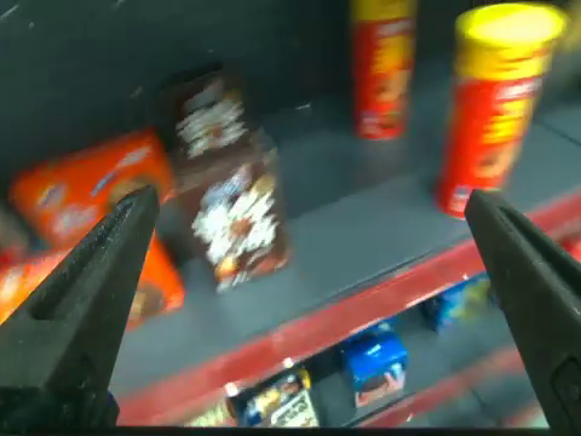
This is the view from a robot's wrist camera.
1. How far is pixel (57, 63) from me, looking through this camera?
(A) 73.0 cm
(B) 43.4 cm
B
2. How far is pixel (116, 241) to pixel (57, 63)?
(A) 23.0 cm
(B) 43.6 cm
B
3. Is pixel (326, 64) or pixel (322, 323) the nearer one?
(A) pixel (322, 323)
(B) pixel (326, 64)
A
